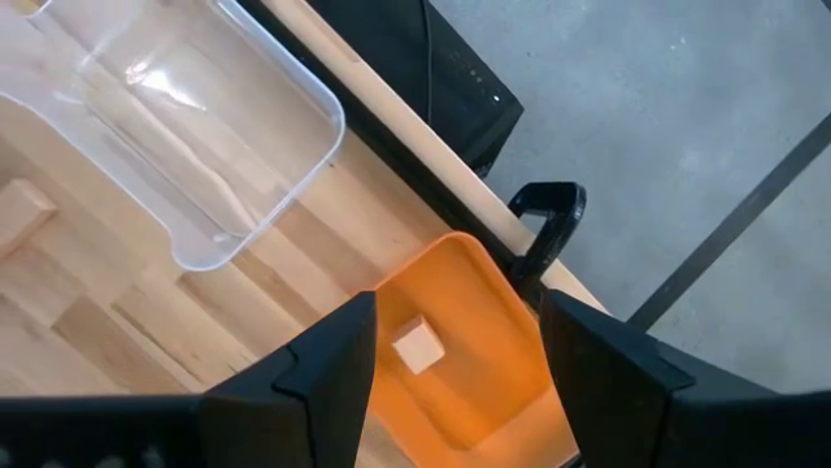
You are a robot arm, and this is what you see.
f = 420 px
1. Can you tell me which way the gripper should slide sideways to avoid the plain light wood cube seen at (417, 345)?
right
2. The location of the plain light wood cube seen at (417, 345): how do I move the orange bin seen at (469, 414) there, using the camera's left/right, up/down and forward/back? [centimetres] Use signs: + is right and up and forward.
-4.5, +6.8, -3.0
